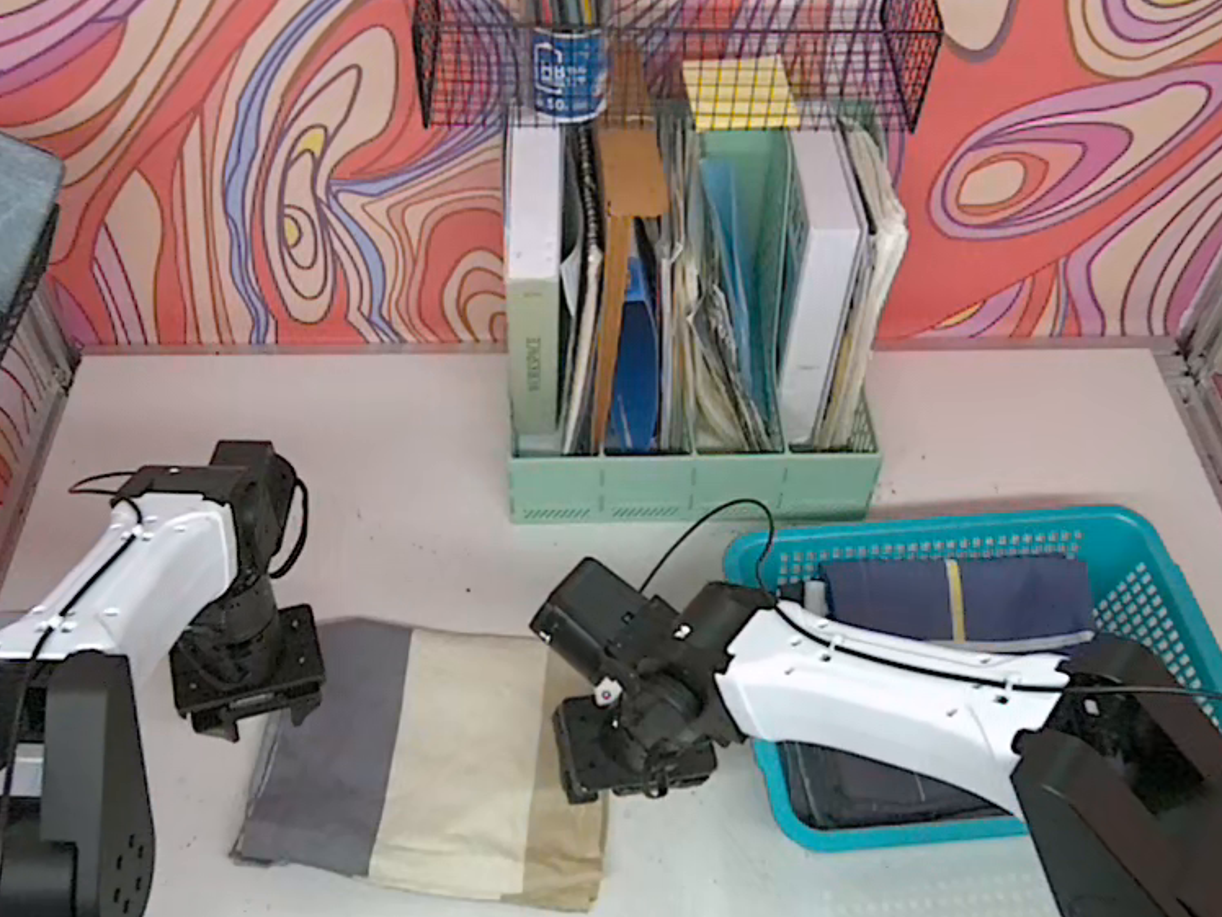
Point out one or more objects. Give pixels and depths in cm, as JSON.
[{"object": "green desktop file organizer", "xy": [693, 322], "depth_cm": 94.8}, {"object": "yellow sticky note block", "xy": [722, 92], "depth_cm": 93.1}, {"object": "white book in organizer", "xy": [835, 221], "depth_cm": 95.3}]
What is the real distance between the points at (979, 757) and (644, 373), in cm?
55.8
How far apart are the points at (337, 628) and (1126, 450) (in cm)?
76.1
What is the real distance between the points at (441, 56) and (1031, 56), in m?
0.51
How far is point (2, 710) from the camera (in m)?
0.52
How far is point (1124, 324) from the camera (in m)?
1.26
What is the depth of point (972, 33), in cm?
101.8
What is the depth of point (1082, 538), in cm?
97.9
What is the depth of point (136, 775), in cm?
52.4
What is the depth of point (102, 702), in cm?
49.0
